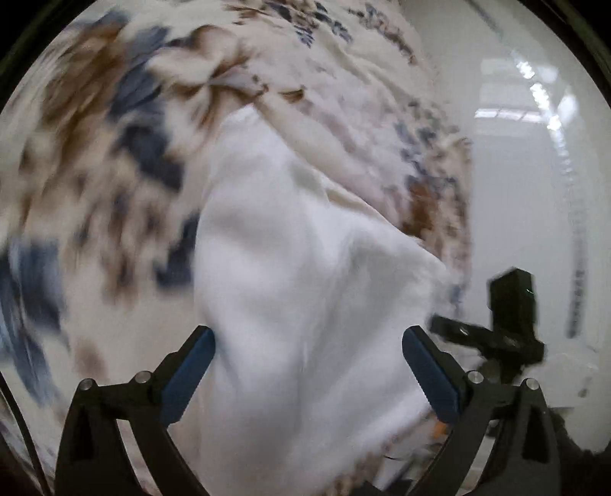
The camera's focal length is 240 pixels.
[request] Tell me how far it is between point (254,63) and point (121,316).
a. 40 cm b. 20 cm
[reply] b
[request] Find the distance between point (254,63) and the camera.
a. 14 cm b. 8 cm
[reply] a
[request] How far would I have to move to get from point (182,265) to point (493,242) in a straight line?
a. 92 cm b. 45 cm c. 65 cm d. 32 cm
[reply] c
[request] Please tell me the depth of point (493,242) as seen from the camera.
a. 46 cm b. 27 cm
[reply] a
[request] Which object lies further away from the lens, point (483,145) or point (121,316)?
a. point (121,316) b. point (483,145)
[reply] b
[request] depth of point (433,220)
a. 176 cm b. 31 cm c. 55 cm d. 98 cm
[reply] b
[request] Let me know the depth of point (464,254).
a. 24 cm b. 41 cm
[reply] b
